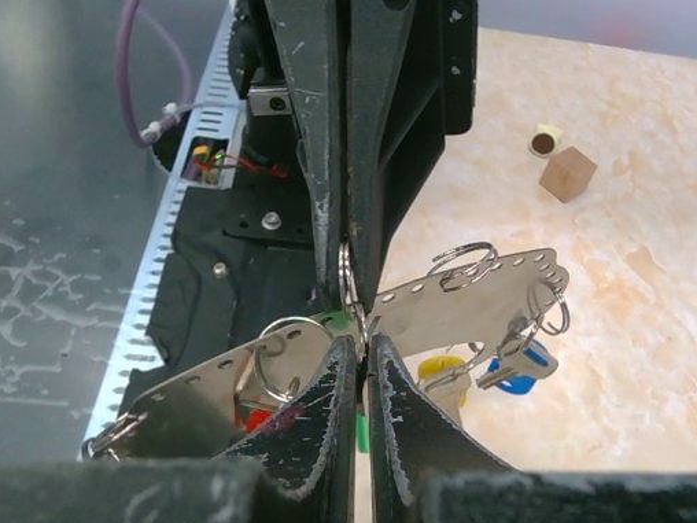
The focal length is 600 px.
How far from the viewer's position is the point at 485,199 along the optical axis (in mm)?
487

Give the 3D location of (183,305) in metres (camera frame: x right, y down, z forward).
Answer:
(-0.106, 0.028, 0.387)

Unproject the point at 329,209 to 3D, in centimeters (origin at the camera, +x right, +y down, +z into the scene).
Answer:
(-0.4, -1.3, 15.2)

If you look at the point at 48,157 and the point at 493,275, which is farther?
the point at 48,157

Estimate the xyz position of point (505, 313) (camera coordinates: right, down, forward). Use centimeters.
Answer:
(5.2, 1.7, 19.4)

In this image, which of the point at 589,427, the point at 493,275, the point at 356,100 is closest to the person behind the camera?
the point at 356,100

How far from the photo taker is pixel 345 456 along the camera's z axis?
3.06 inches

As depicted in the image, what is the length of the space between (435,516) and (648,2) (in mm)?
802

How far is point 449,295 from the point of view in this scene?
7.15 inches

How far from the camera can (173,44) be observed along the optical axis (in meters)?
0.567

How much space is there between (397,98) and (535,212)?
339 mm

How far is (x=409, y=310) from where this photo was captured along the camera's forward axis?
0.588 ft

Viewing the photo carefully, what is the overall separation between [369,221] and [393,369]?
49 millimetres

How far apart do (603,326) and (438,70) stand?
0.302 m

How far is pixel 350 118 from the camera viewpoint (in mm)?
151

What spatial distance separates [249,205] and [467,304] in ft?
0.933

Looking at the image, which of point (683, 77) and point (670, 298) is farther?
point (683, 77)

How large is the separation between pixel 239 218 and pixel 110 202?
0.308ft

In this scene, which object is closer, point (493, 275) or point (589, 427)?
point (493, 275)

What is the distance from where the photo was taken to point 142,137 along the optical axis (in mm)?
473

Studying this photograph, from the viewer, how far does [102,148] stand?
47.0cm

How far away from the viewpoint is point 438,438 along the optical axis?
8.3 centimetres

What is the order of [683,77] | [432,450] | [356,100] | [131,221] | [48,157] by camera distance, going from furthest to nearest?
[683,77], [48,157], [131,221], [356,100], [432,450]
